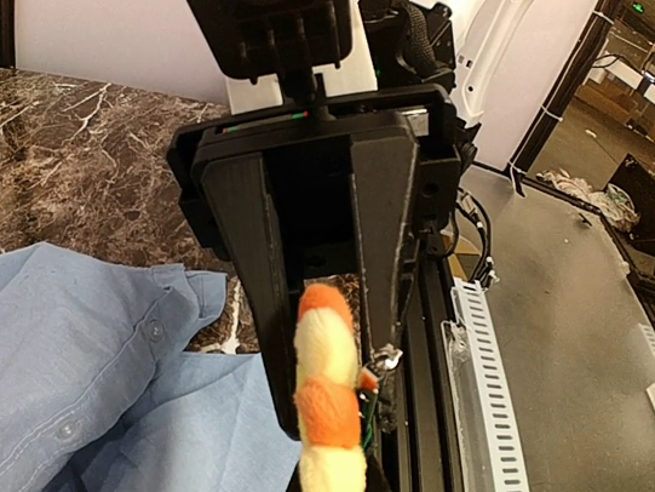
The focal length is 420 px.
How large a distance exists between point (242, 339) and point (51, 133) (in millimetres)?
384

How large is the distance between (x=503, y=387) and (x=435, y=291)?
12.8 cm

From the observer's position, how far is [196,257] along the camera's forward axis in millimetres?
377

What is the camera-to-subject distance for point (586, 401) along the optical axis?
0.38 metres

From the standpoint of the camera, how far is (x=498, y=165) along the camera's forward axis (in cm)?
73.9

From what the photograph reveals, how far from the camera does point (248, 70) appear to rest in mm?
115

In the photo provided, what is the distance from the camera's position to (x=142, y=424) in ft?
0.72

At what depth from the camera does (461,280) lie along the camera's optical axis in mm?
470

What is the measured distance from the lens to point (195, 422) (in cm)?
24.8

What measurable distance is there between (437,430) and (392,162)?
0.28m

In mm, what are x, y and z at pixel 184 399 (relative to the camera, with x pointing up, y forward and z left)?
(-102, 254, 96)

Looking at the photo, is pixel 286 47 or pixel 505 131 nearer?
pixel 286 47

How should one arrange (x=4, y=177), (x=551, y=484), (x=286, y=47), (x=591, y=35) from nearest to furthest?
(x=286, y=47) < (x=551, y=484) < (x=4, y=177) < (x=591, y=35)

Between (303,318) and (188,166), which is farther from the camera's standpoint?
(188,166)

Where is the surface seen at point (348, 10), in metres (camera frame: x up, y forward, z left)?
(0.062, 0.097, -0.006)

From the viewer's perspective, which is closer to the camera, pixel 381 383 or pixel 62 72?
pixel 381 383

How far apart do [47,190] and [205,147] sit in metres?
0.36

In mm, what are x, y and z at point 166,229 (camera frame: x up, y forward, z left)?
(17, 391, 159)

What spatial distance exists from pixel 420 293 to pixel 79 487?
36.9 centimetres

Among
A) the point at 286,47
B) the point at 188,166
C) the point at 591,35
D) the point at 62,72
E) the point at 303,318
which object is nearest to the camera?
the point at 303,318

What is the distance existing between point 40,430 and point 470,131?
1.476 feet

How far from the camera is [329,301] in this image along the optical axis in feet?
0.30

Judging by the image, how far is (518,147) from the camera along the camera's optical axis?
710mm
